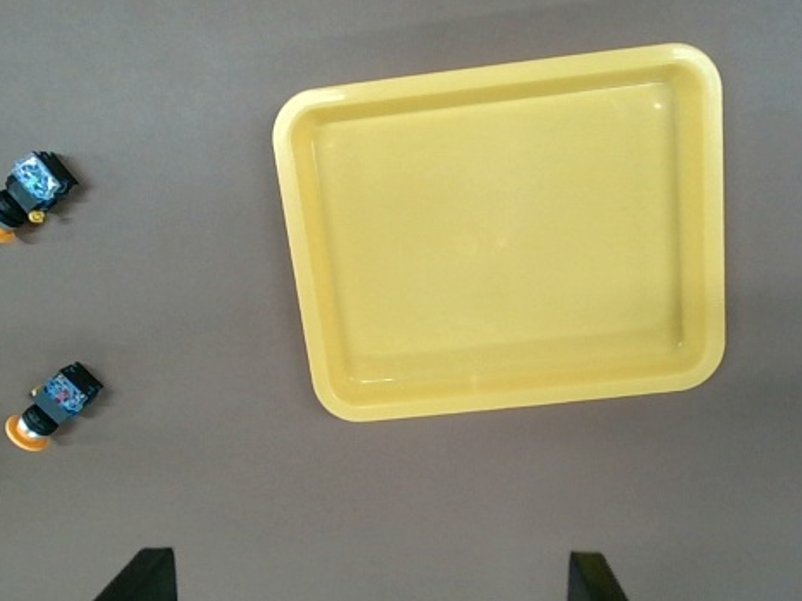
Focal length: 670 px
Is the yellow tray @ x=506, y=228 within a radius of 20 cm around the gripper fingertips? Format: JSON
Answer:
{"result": false}
